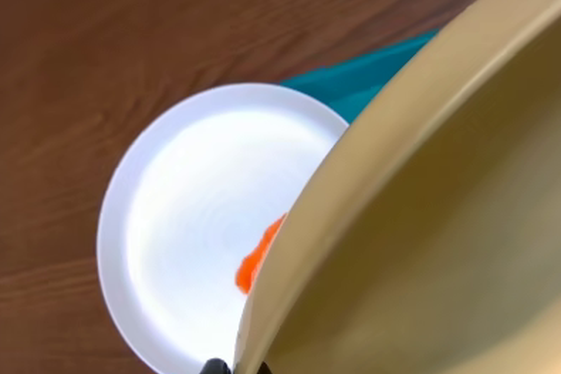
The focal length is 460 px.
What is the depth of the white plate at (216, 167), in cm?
29.2
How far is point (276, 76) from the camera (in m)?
0.31
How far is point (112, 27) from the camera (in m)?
0.40
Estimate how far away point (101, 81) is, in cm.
39.5
